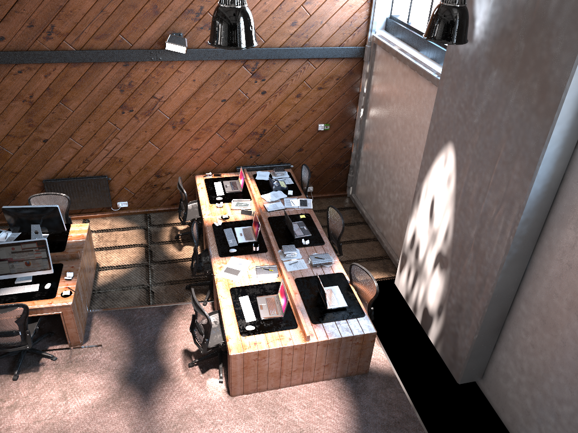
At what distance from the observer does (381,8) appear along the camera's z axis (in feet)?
26.5

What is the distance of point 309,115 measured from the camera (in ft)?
28.9

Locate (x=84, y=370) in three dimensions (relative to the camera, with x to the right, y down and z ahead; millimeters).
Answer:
(-2492, 1874, 6097)

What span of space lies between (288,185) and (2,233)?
14.5 feet

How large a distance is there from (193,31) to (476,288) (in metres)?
5.42

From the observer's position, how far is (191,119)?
27.3 feet

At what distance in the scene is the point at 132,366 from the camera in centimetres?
617

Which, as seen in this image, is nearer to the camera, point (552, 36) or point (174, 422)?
point (552, 36)

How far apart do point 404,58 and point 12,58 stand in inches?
220

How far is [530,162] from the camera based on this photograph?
4520 millimetres

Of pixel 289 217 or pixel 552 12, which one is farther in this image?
pixel 289 217

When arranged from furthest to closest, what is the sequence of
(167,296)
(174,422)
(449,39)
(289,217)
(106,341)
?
(289,217)
(167,296)
(106,341)
(174,422)
(449,39)

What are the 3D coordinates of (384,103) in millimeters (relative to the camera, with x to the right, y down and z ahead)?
(1542, -1835, 8115)

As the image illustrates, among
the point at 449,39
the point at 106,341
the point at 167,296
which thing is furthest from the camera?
the point at 167,296

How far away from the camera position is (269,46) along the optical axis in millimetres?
7968

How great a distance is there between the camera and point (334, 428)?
5613 millimetres

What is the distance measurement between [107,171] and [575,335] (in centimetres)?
713

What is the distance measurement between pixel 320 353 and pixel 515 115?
3.30m

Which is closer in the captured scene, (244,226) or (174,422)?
(174,422)

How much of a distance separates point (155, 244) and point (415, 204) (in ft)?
13.9

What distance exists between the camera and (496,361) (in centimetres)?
583

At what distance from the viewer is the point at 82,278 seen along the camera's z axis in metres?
6.66

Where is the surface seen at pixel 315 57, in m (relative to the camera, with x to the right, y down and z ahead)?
(0.44, -2.61, 8.20)
